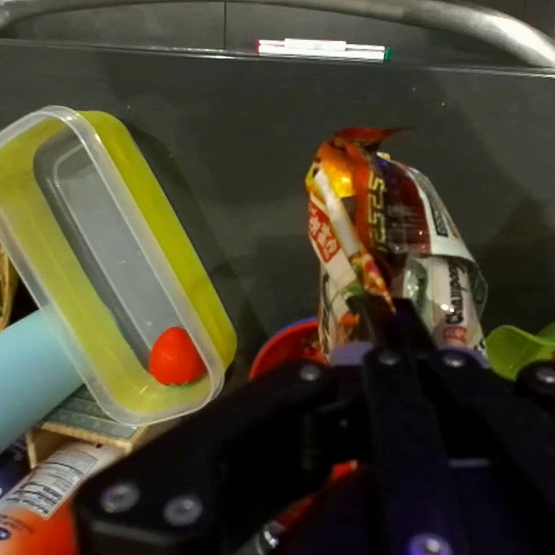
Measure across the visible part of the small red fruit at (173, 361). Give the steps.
True span ≈ 4.3 cm
Opposite edges: (161, 335), (185, 384)
Span in pixels = sqrt((185 - 161)^2 + (384 - 335)^2) = 55 px
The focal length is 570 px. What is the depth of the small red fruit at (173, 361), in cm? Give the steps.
Distance = focal length * true span / span in pixels = 570 * 4.3 / 55 = 44.6 cm
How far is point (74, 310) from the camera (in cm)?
44.6
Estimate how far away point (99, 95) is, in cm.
43.0
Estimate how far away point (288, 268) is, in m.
0.435
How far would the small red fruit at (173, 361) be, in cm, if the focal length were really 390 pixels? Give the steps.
Distance = focal length * true span / span in pixels = 390 * 4.3 / 55 = 30.5 cm
